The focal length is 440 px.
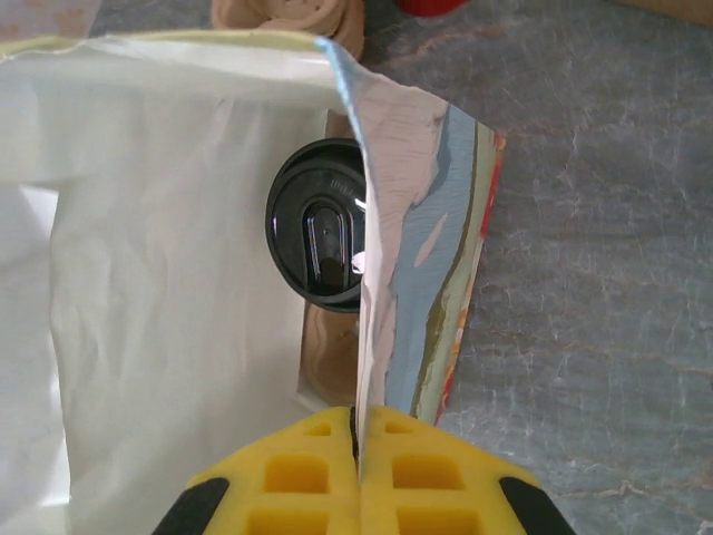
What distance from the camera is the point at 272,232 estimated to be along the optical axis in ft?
0.735

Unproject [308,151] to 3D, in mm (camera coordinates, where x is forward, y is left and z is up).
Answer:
(205, 25, 53)

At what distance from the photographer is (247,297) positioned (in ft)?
0.828

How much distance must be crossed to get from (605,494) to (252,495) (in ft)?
1.095

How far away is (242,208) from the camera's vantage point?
238 mm

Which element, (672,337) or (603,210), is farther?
(603,210)

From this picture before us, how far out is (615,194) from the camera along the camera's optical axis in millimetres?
330

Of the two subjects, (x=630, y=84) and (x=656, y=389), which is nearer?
(x=656, y=389)

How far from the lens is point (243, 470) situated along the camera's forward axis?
0.066 m

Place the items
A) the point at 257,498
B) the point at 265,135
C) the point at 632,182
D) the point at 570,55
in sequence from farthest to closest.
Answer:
the point at 570,55, the point at 632,182, the point at 265,135, the point at 257,498

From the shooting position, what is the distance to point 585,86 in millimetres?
348

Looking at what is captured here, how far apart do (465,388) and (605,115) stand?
24.2 cm

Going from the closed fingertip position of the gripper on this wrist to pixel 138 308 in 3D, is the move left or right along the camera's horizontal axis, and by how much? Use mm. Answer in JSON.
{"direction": "left", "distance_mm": 110}

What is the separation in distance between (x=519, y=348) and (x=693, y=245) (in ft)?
0.465

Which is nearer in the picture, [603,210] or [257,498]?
[257,498]

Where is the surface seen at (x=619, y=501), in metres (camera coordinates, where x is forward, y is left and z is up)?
(0.300, -0.180, -0.165)

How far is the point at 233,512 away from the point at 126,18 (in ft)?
2.146

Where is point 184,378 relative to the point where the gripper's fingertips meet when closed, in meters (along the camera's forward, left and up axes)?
(0.136, 0.094, -0.025)

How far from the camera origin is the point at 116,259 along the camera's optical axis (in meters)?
0.207

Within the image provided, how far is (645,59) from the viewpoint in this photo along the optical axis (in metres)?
0.336

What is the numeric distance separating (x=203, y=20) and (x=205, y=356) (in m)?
0.432

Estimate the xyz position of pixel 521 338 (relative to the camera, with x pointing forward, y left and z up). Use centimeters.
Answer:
(33.7, -12.5, -5.8)

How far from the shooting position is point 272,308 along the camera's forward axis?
0.265 m

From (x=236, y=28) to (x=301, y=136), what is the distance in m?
0.165

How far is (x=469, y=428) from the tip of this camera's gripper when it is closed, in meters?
0.277

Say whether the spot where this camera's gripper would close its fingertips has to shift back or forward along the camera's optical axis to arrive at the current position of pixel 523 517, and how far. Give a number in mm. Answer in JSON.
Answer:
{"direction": "back", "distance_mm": 38}

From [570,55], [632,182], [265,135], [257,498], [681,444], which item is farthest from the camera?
[570,55]
